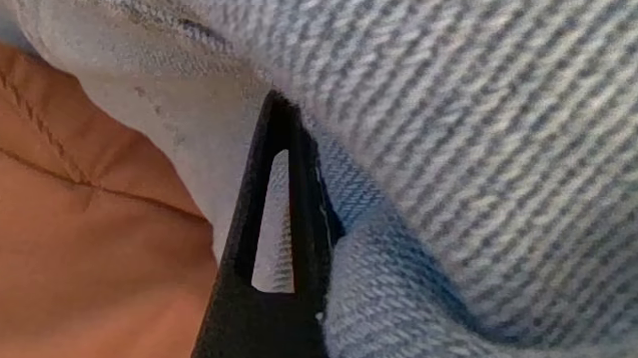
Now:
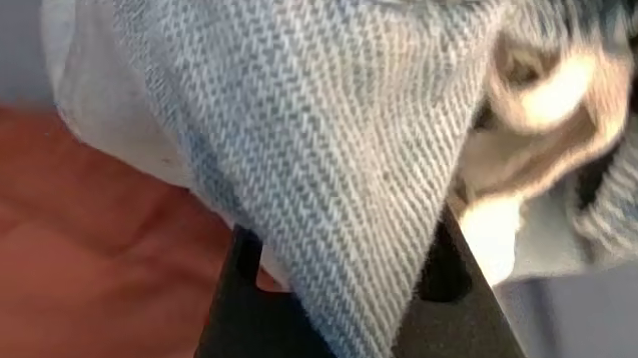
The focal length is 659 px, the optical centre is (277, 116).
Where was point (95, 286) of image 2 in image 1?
[60, 219]
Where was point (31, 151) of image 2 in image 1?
out of view
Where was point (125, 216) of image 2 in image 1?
[89, 147]
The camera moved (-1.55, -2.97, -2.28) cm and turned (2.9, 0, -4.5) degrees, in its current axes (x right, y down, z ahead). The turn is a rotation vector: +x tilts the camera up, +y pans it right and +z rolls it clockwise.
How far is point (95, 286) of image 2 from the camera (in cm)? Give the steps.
Same point in image 1: (60, 219)
Lens distortion: small
Without the rotation = (60, 219) rotated by (-2.9, 0, 4.5) degrees = (49, 236)
Shift in y = 236 - 286 = -50 px
Pixels from centre = 236 - 116 = 120 px
Depth = (focal length × move down - pixels from centre × move ahead) / shift = (659 × (-2.97) - 120 × (-2.28)) / (-50) = (-1957.23 - (-273.6)) / (-50) = -1683.63 / (-50) = 33.7 cm
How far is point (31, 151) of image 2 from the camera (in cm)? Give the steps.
Same point in image 1: out of view, so can't triangulate
Depth by eye ≈ 34.3 cm
